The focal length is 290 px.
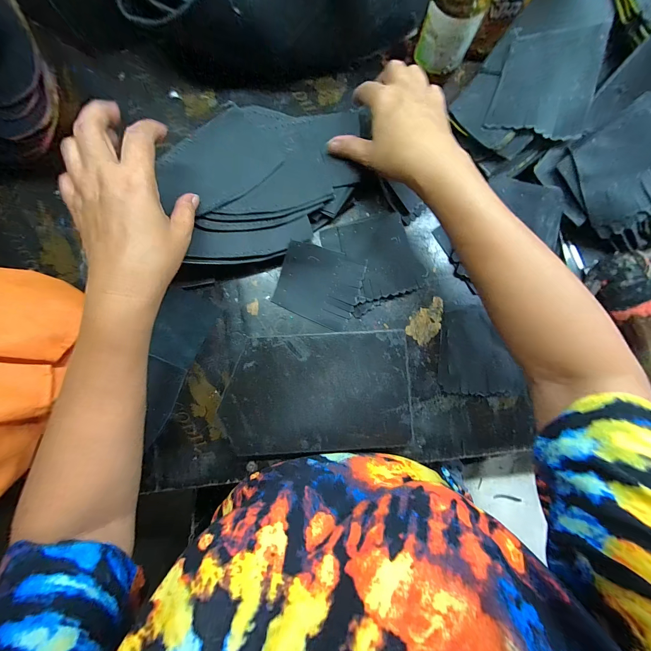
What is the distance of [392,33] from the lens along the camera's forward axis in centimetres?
33.7

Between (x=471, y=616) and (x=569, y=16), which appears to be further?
(x=569, y=16)

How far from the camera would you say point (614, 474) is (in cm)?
17.3

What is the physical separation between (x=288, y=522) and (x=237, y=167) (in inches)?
13.73

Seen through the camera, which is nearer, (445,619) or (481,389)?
(445,619)

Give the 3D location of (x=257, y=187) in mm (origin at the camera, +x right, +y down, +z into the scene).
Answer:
(-76, -154, 320)

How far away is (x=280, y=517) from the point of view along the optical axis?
0.741ft

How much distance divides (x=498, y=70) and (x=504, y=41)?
29mm

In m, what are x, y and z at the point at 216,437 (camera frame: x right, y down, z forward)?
(-0.129, 0.132, 0.339)

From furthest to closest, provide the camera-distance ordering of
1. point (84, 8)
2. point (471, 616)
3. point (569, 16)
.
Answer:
point (84, 8), point (569, 16), point (471, 616)

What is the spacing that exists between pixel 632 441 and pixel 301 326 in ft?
0.94

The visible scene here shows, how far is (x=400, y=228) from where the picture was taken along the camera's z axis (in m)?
0.35

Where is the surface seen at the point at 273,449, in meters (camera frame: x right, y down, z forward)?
(-0.057, 0.138, 0.318)

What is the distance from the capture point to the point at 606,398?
0.20 meters

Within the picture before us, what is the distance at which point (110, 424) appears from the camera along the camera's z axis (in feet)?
0.76

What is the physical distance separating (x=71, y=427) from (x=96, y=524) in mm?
84

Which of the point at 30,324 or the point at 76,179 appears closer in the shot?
the point at 76,179

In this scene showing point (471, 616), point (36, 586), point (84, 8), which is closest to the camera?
point (471, 616)

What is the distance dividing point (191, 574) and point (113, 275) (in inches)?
8.51

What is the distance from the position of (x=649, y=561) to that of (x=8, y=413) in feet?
1.62

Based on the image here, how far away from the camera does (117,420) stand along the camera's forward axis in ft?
0.77

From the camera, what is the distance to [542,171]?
319 mm

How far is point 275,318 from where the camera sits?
1.145 ft
